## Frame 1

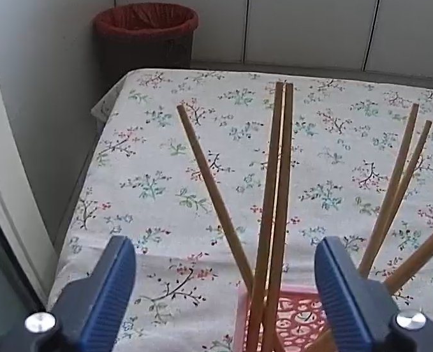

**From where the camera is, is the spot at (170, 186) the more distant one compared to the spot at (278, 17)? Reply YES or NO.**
NO

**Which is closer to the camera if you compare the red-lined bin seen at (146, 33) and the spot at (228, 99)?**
spot at (228, 99)

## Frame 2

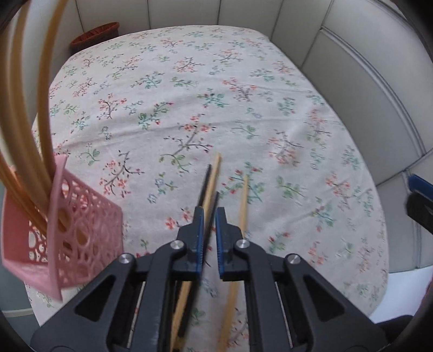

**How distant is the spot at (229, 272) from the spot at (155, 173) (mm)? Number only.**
131

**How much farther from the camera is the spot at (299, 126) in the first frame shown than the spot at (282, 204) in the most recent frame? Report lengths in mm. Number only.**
366

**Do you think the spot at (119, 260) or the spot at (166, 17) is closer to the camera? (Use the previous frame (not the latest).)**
spot at (119, 260)

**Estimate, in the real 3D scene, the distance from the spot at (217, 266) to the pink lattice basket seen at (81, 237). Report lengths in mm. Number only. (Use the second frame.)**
116

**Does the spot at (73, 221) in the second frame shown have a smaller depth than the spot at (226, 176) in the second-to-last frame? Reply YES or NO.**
YES

